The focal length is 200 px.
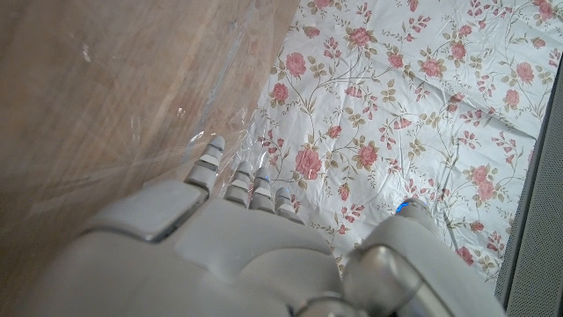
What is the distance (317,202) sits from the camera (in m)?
0.564

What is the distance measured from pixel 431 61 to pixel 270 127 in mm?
537

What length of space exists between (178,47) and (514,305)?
173.5cm

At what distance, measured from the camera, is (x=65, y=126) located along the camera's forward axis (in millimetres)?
111

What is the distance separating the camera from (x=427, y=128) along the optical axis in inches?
24.05

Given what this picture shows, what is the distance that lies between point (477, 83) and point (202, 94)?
0.813 meters

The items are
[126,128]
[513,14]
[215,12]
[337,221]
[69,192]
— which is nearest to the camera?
[69,192]

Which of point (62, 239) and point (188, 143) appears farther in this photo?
point (188, 143)

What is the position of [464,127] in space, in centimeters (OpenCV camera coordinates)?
(56.7, -11.1, 61.9)

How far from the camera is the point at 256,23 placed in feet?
1.061

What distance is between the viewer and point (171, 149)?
224 millimetres

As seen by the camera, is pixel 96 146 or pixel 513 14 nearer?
pixel 96 146

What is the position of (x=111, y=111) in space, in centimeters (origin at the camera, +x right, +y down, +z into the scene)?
(-12.0, -3.4, 13.5)

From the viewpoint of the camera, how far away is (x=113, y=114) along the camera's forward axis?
137 mm

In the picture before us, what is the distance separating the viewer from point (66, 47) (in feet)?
0.322

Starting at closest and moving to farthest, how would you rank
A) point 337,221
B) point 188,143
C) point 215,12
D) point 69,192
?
point 69,192
point 215,12
point 188,143
point 337,221

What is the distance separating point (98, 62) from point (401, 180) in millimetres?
660

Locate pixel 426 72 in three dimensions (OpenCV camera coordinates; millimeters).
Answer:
(437, -264, 604)

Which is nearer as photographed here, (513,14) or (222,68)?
(222,68)

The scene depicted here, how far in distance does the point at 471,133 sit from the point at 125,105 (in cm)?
85.3

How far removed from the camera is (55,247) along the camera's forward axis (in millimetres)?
133

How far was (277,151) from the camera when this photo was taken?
0.569 m

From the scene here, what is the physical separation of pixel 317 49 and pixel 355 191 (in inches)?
15.98
